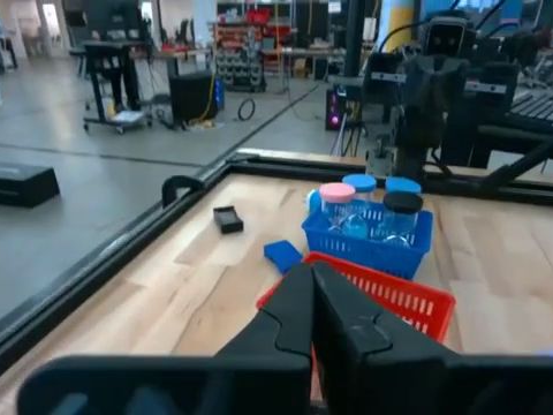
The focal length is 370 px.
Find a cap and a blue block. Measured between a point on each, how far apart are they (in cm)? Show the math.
Cap: at (361, 182), depth ≈ 48.0 cm
Blue block: at (279, 251), depth ≈ 49.5 cm
Offset across the image ≈ 13.9 cm
Depth offset = 49.5 − 48.0 = 1.5 cm
Total distance = √(offset across the image² + depth offset²) = √(13.9² + 1.5²) = 14.0 cm
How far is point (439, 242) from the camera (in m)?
0.544
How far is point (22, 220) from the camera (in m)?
2.371
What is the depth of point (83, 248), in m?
2.074
